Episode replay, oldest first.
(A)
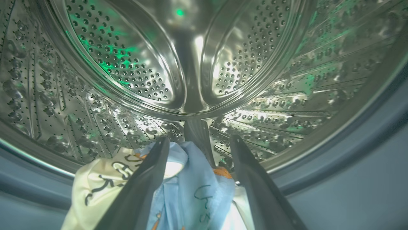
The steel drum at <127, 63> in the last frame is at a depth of 35.0 cm.
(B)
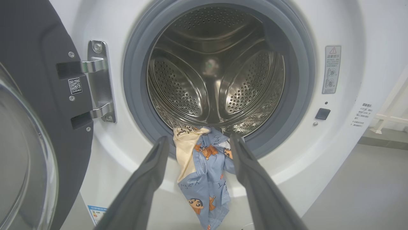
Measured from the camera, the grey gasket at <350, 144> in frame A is 12.9 cm away.
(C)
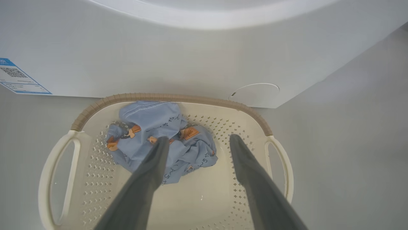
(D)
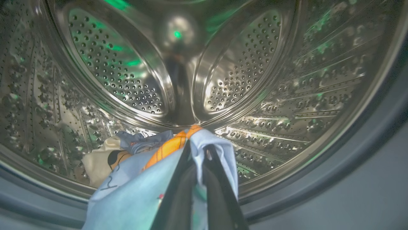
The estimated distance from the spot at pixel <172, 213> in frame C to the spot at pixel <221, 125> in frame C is 20.7 cm.
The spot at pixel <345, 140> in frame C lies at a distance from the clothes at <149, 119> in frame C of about 62.7 cm.
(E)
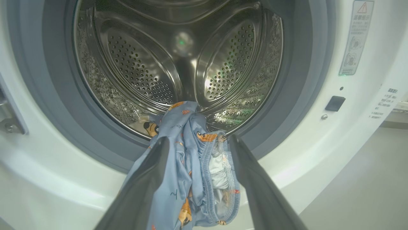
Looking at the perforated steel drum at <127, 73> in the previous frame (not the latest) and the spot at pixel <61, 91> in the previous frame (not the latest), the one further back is the perforated steel drum at <127, 73> in the previous frame (not the latest).
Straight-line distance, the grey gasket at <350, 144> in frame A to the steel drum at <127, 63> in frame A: 40.2 cm.
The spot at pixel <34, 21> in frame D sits 25.5 cm from the camera.
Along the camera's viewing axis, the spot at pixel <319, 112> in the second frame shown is 28.2 cm out.
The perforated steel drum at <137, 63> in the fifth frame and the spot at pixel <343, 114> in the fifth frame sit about 52.0 cm from each other.
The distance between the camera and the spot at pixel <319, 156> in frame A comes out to 14.7 cm.
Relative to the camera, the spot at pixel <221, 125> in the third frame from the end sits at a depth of 32.0 cm.
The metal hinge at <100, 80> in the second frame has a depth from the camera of 25.0 cm.
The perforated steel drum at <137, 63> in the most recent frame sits 48.9 cm from the camera.
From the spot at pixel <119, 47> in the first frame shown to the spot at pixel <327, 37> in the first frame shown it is 41.0 cm.
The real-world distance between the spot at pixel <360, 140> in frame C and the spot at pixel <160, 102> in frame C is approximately 68.8 cm.
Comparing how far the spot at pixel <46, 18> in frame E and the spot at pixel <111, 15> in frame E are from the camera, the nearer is the spot at pixel <46, 18> in frame E.
